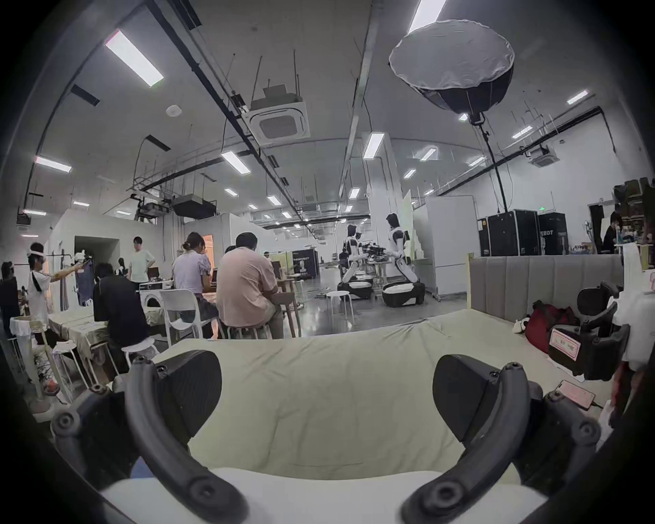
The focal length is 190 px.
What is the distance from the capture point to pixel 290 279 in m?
1.965

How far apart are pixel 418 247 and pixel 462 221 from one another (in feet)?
3.210

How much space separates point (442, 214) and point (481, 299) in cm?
233.9

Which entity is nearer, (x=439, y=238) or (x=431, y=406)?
(x=431, y=406)

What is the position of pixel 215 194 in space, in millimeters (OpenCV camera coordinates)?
(-4028, -2450, 5932)

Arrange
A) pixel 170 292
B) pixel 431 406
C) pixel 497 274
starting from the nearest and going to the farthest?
pixel 431 406
pixel 497 274
pixel 170 292

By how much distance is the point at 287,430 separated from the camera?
0.372 metres

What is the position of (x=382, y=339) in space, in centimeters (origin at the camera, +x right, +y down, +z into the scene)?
(27.2, 38.4, 90.4)

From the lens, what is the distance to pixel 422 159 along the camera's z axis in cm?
565.8

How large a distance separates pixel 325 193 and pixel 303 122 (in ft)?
15.031

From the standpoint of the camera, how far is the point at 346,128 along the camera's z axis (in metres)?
4.599

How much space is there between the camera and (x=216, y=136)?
3.421 metres

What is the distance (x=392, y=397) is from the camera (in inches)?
18.43

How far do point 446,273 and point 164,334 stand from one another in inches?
160.23

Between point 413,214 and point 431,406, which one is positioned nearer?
point 431,406

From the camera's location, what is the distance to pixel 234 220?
5.991 metres

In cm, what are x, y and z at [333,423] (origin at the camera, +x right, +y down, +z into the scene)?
(1.4, 42.1, 39.7)

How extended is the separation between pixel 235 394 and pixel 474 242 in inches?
145.31

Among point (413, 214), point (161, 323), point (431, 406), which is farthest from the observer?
point (413, 214)

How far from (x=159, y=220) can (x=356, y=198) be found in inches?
286.99

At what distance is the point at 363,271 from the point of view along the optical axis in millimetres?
4405

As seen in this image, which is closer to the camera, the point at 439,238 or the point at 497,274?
the point at 497,274

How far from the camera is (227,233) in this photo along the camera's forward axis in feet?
18.934
